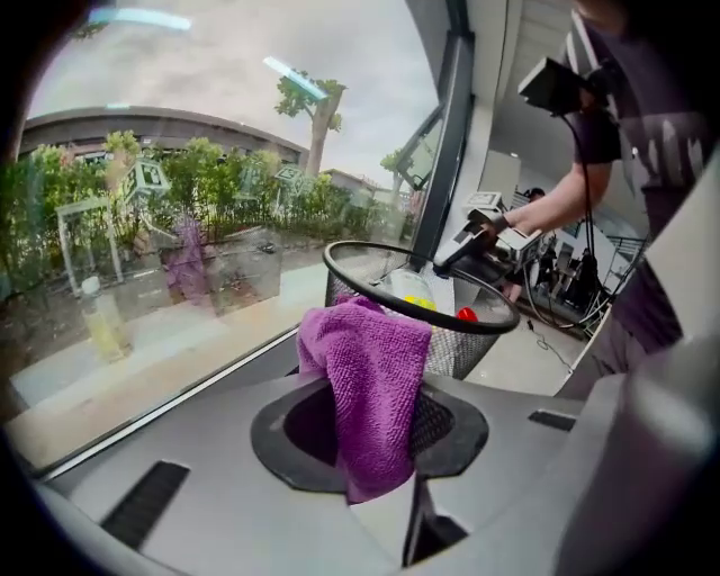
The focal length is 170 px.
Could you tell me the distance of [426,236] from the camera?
106.8 centimetres

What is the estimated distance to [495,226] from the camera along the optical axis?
8.68 inches

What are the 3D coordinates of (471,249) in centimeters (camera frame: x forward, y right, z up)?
(24.8, 18.0, 6.2)

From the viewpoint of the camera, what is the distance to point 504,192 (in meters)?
1.381

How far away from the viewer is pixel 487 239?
240mm

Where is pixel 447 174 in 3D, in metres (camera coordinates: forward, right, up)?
(0.899, 0.538, 0.711)

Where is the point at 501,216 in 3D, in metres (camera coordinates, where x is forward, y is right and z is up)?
(0.215, 0.222, 0.112)

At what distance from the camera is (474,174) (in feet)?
4.774

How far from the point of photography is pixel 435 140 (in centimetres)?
82.2

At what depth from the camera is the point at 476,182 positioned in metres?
1.474

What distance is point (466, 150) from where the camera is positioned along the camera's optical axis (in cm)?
139.7

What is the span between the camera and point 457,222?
1699mm
